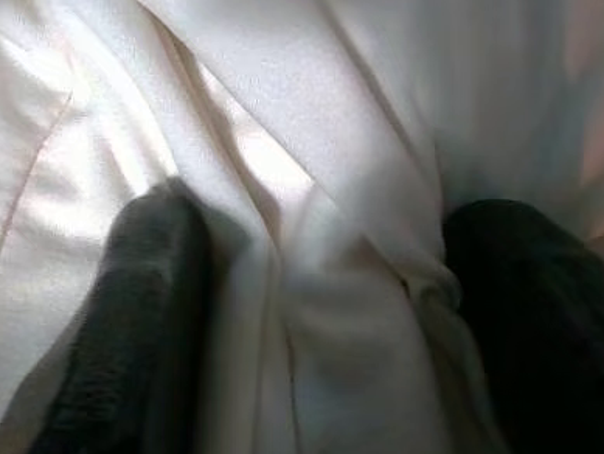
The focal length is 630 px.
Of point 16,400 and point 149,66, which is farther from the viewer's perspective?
point 149,66

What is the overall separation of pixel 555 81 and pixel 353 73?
0.033 metres

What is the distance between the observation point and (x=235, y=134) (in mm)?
93

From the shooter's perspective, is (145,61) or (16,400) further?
(145,61)

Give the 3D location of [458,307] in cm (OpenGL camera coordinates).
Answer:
(2.2, -1.1, -8.8)

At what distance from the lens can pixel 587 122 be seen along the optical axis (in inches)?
3.71

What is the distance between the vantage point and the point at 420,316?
8.6 centimetres

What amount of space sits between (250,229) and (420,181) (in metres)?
0.025

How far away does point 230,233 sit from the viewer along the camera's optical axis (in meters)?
0.091

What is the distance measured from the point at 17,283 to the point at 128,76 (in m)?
0.036

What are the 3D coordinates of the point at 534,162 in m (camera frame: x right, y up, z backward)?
(0.035, 0.010, -0.095)

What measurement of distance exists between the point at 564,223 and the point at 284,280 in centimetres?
4.3

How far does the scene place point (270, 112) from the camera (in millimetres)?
85

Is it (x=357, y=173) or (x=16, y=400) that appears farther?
(x=357, y=173)

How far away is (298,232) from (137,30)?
37 mm

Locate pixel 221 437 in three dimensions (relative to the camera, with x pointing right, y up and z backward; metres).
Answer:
(-0.010, -0.025, -0.076)

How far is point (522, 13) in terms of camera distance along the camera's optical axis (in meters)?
0.093

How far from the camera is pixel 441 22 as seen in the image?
9.0 cm

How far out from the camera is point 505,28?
0.093 m

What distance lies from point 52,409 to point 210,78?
0.053 m

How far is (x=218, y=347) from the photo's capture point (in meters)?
0.083
